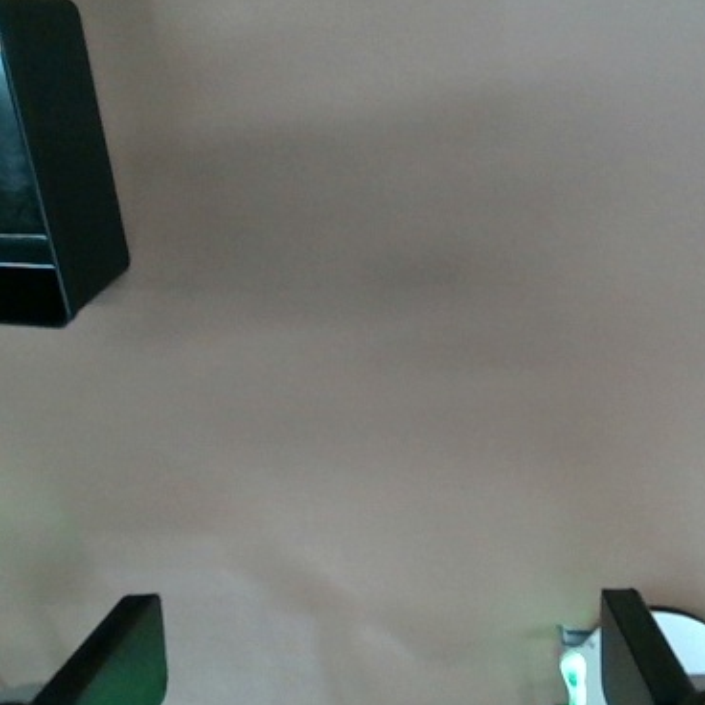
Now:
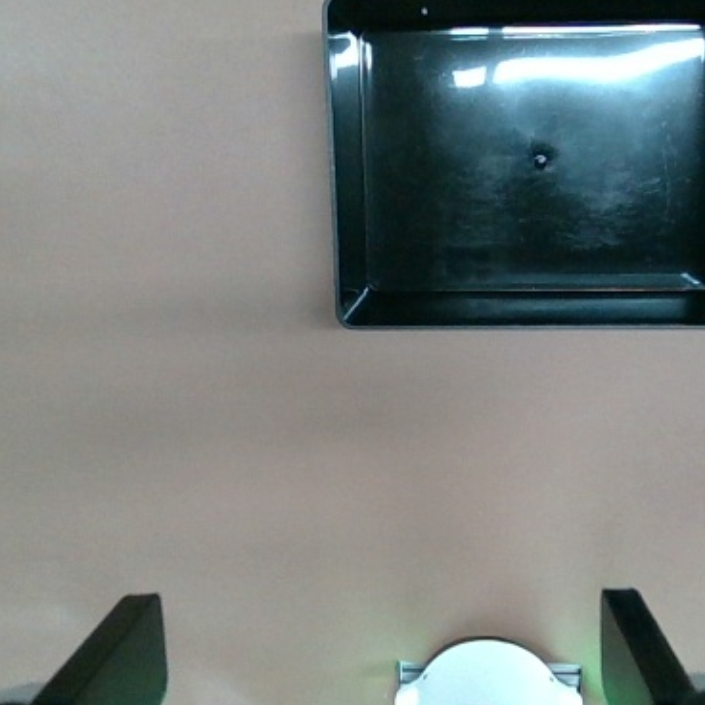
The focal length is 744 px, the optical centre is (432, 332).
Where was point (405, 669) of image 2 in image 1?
[569, 632]
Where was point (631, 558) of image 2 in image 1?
out of view
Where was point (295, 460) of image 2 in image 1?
[443, 438]
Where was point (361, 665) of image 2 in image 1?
[523, 628]
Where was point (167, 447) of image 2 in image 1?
[310, 428]
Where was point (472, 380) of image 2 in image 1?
[635, 351]
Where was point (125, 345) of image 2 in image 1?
[255, 330]
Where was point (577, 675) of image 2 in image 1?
out of view
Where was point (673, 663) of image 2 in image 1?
on the gripper
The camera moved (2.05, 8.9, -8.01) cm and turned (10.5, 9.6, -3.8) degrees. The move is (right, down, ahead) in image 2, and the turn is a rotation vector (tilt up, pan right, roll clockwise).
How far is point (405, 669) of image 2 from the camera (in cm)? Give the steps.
Same point in image 1: (569, 632)
Lens distortion: small
Corrected for the turn = (569, 632) rotated by (-10.5, -9.6, 3.8) degrees = (423, 804)
Shift in y = 804 - 669 = 135 px
Pixels from centre = 804 - 332 = 472 px
Depth = (focal length × move down - pixels from centre × move ahead) / shift = (744 × 8.9 - 472 × (-8.01)) / 135 = (6621.6 - (-3780.72)) / 135 = 10402.32 / 135 = 77.1 cm
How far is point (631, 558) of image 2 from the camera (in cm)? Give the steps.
Same point in image 1: out of view, so can't triangulate
Depth ≈ 71.5 cm
